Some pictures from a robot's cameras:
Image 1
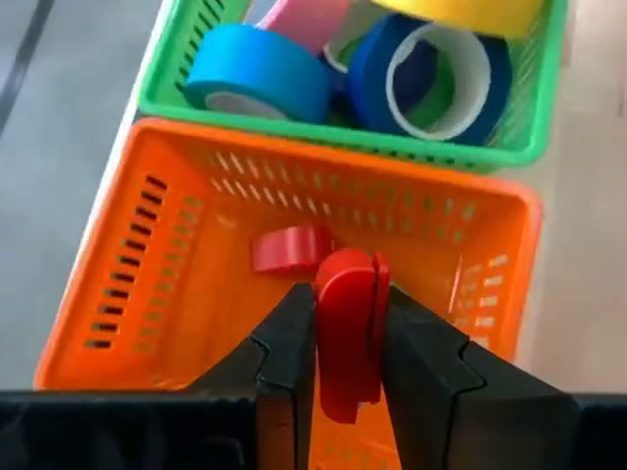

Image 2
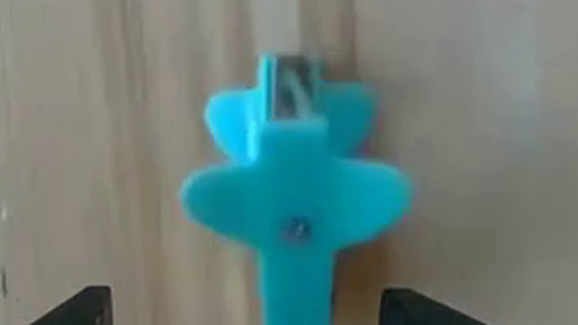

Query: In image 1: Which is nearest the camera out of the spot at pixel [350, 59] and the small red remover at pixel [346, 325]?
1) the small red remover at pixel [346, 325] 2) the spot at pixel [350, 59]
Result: 1)
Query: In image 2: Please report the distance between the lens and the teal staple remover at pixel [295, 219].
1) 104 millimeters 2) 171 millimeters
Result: 1)
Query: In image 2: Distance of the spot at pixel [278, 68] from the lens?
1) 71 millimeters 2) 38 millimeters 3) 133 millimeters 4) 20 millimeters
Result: 3)
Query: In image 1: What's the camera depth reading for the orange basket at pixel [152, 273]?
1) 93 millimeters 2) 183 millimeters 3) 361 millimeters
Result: 2)
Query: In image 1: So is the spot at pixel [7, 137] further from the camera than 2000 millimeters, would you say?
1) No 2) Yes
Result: 1)
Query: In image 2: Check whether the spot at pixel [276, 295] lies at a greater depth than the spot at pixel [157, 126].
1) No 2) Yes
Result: 1)
